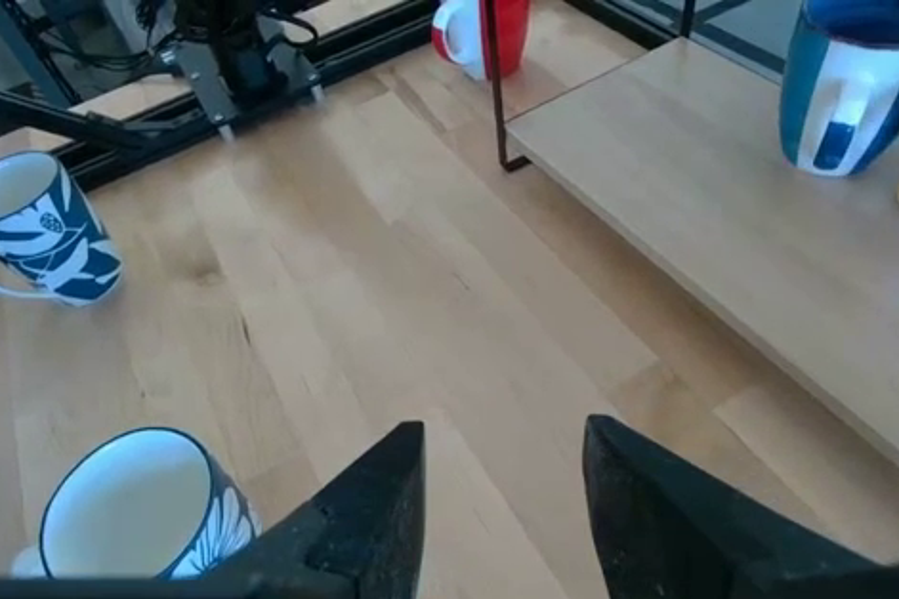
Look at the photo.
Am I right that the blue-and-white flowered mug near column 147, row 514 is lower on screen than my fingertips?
yes

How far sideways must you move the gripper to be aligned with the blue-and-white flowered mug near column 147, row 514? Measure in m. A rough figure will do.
0.15 metres to the left

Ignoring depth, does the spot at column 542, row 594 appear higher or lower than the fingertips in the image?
lower

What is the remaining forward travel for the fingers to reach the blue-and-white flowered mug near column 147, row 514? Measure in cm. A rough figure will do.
around 15 centimetres

